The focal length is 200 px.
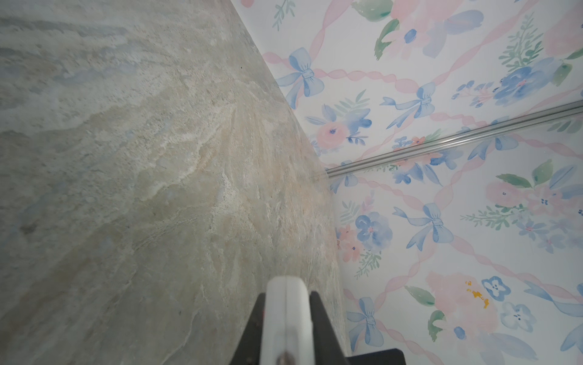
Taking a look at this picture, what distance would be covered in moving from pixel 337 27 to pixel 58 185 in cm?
54.6

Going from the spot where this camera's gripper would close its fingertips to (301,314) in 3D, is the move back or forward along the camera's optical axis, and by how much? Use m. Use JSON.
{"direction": "back", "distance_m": 0.030}

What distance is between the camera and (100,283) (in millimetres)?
128

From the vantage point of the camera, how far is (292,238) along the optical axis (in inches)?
16.45

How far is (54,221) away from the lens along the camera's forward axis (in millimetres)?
115

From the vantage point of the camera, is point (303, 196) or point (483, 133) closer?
point (303, 196)

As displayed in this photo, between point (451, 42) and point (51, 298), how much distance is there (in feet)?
2.555

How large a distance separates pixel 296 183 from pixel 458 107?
63.1 cm

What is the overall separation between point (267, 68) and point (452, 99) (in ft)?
2.009

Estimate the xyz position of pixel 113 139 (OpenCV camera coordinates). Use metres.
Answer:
(-0.129, -0.033, 0.151)

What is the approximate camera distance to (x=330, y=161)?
0.922m

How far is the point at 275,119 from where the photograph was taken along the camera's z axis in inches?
18.47

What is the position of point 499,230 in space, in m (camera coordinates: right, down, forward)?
(0.698, 0.132, 0.667)

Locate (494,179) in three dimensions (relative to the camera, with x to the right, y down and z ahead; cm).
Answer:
(74.0, -2.7, 72.4)

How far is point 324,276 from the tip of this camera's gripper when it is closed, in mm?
520

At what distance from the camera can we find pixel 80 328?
116 millimetres

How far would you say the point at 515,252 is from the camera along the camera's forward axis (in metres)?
0.631

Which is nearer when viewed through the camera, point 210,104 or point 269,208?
point 210,104

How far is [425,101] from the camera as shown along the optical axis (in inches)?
26.10

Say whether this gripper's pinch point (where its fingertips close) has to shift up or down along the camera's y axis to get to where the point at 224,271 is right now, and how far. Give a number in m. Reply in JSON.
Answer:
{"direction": "down", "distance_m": 0.037}

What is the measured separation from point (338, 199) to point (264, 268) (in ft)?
2.300

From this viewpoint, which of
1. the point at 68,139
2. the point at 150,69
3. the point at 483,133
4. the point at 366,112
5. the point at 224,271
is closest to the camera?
the point at 68,139

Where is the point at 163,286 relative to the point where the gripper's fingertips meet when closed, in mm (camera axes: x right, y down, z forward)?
(-98, 23, 69)

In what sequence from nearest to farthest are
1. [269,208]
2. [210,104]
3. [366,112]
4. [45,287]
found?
[45,287] → [210,104] → [269,208] → [366,112]

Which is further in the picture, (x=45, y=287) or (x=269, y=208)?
(x=269, y=208)

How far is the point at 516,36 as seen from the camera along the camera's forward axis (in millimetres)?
504

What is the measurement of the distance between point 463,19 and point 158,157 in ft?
2.237
